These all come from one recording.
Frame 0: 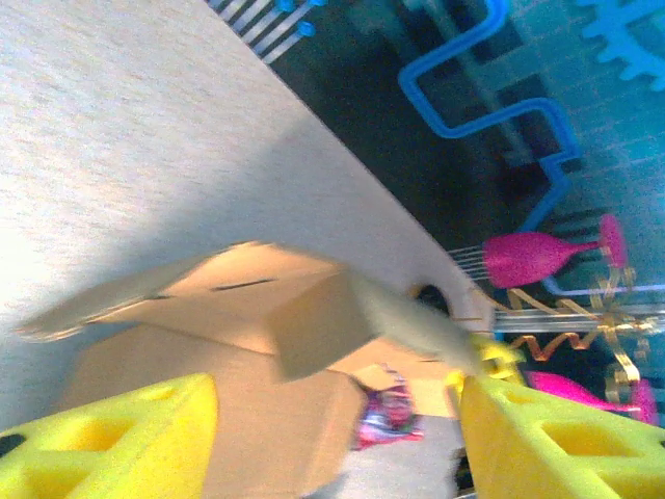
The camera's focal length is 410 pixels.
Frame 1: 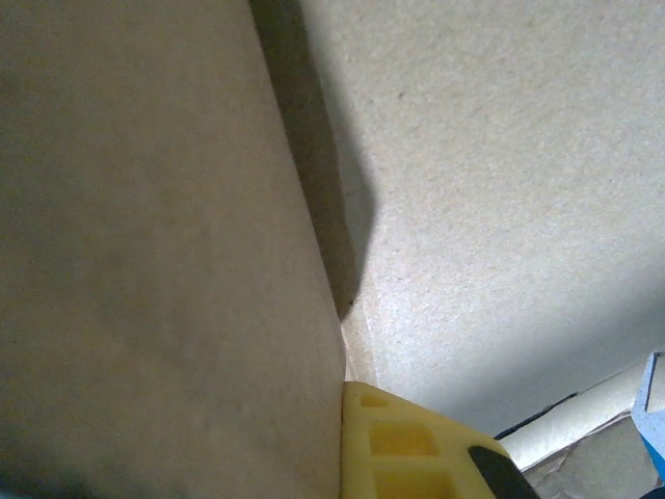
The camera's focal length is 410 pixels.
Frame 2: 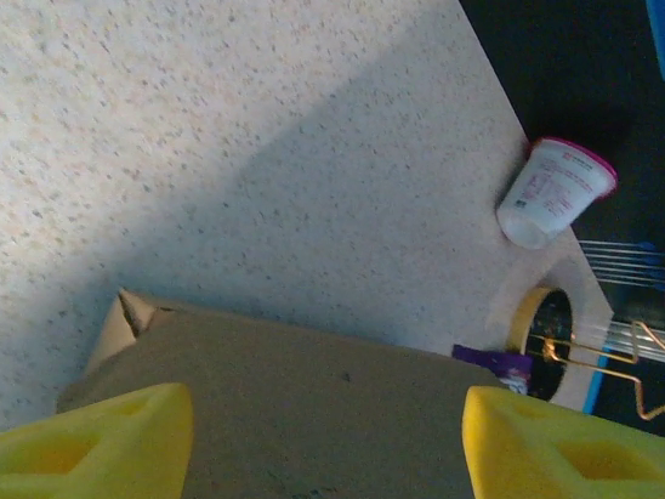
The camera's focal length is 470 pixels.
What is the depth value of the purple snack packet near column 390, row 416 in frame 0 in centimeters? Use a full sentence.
The distance between the lens and the purple snack packet near column 390, row 416 in frame 0 is 58.0 cm.
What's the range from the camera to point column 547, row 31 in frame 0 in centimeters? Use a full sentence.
From the lens, point column 547, row 31 in frame 0 is about 42.5 cm away.
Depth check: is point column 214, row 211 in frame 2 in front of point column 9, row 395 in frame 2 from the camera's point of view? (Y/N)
N
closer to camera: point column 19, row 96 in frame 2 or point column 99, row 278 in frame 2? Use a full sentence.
In the depth comparison of point column 19, row 96 in frame 2 and point column 99, row 278 in frame 2, the closer one is point column 19, row 96 in frame 2.
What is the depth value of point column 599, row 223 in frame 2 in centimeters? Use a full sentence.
Point column 599, row 223 in frame 2 has a depth from the camera of 63.5 cm.
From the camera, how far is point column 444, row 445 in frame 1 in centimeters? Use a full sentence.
The range from the camera to point column 444, row 445 in frame 1 is 6.4 cm.
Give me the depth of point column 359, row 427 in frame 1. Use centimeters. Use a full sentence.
Point column 359, row 427 in frame 1 lies at roughly 7.0 cm from the camera.
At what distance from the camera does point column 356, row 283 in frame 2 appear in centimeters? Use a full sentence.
Measured from the camera, point column 356, row 283 in frame 2 is 38.5 cm away.
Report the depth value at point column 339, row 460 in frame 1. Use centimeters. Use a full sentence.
Relative to the camera, point column 339, row 460 in frame 1 sits at a depth of 6.1 cm.
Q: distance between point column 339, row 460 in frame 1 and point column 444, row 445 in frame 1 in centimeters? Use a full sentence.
distance from point column 339, row 460 in frame 1 to point column 444, row 445 in frame 1 is roughly 1.7 cm
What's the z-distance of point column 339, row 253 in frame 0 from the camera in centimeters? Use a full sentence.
The distance between the camera and point column 339, row 253 in frame 0 comes out to 60.4 cm.
